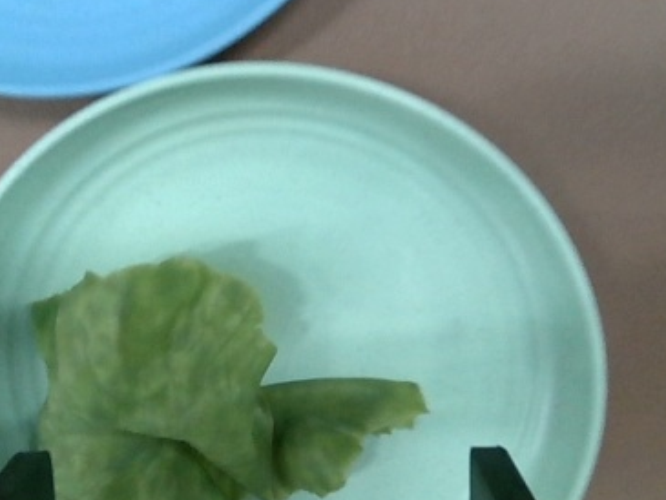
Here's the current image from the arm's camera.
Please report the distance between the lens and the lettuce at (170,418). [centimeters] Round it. 19
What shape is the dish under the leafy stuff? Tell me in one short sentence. It is round, with a raised rim.
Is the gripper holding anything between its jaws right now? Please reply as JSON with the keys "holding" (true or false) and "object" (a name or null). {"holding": false, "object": null}
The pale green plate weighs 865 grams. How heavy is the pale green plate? 865 grams
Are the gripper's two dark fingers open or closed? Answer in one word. Open
